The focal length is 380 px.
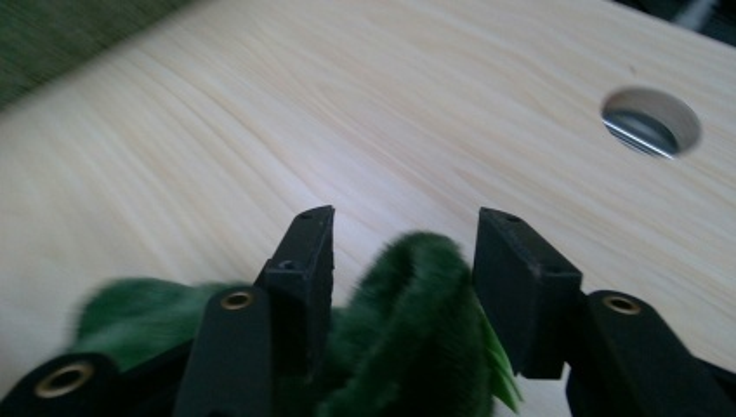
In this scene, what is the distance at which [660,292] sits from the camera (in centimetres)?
16.1

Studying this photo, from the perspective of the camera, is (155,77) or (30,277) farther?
(155,77)

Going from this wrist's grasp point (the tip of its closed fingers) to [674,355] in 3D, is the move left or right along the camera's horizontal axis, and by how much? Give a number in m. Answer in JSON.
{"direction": "right", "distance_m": 0.035}

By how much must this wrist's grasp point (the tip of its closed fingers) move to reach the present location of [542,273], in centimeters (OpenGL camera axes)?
(2.4, -0.6, 4.3)

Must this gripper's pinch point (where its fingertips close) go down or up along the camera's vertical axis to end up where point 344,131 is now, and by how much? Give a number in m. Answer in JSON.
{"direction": "up", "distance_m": 0.050}

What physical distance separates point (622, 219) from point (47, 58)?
1.096 ft

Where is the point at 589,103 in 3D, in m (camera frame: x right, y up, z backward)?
(0.126, 0.060, -0.213)

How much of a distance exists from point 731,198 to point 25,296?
338 mm

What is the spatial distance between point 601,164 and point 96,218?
0.262 meters

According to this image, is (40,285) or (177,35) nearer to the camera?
(40,285)

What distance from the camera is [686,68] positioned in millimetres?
222

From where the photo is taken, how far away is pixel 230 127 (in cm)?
21.8

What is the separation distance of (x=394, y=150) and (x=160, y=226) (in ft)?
0.415

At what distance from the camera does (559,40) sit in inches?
9.42

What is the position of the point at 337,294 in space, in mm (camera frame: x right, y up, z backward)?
(-13, -38, -168)

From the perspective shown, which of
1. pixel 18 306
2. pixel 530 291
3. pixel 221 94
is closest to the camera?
pixel 530 291

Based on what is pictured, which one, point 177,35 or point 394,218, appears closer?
point 394,218

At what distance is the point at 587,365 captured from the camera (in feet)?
0.206

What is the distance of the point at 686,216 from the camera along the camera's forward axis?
0.579 feet

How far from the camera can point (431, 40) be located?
24.5cm

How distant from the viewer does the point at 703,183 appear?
7.27 inches

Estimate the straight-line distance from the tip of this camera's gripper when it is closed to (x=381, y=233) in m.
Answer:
0.069

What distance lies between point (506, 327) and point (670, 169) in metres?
0.169

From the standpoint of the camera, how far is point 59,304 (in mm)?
173

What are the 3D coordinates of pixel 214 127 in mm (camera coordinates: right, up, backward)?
(-89, 47, -219)

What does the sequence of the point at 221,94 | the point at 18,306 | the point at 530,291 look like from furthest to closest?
1. the point at 221,94
2. the point at 18,306
3. the point at 530,291

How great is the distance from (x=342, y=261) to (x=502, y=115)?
0.401ft
